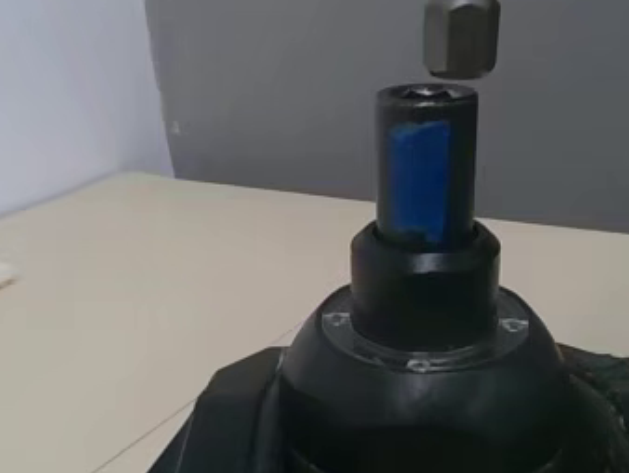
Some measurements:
<question>What's the straight distance from the point at (339, 302) over to the point at (179, 114)? [cm] Number only.</question>
<answer>80.7</answer>
<question>What's the z-distance of the point at (339, 302) from the camera? [cm] Number only.</question>
<answer>8.5</answer>
<question>i need the depth for the point at (536, 425)
[cm] Number only.</question>
<answer>7.2</answer>
<question>Which has the larger distance to the camera, the point at (516, 311) or the point at (179, 114)?</question>
<answer>point at (179, 114)</answer>
<question>Find the distance between the point at (248, 378) and the camera. [cm] Number only.</question>
<answer>8.1</answer>
<question>Are the camera and the point at (267, 455) separated by more than 10 centimeters? Reply YES or NO.</question>
<answer>NO</answer>
<question>3.1 centimeters: is the point at (577, 438) farther than that from the camera? Reply YES or NO.</question>
<answer>YES</answer>
